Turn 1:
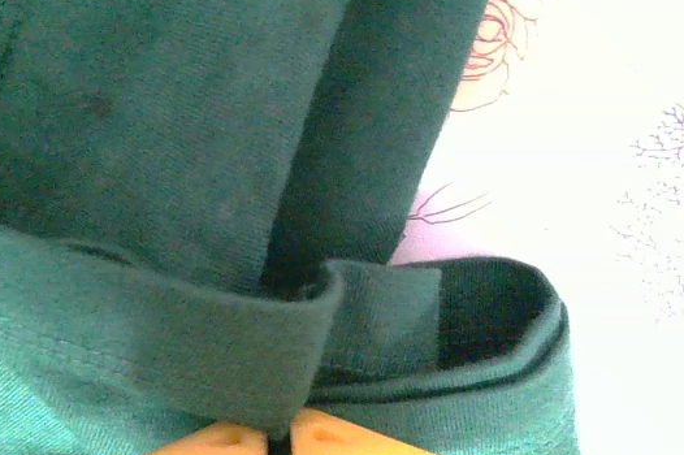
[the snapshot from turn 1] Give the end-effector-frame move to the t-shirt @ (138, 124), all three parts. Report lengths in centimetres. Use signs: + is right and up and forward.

[-2.5, 5.2, 2.2]

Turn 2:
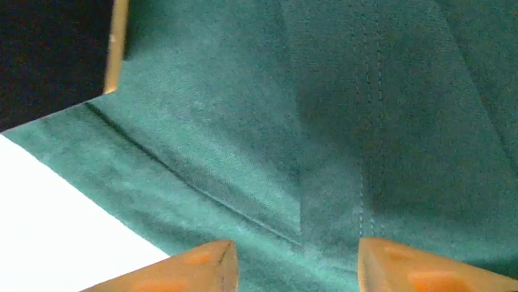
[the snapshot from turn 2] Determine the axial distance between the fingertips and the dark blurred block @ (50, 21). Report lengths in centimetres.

1.2

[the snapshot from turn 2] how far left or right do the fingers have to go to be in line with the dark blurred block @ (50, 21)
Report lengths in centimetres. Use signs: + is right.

-5.6

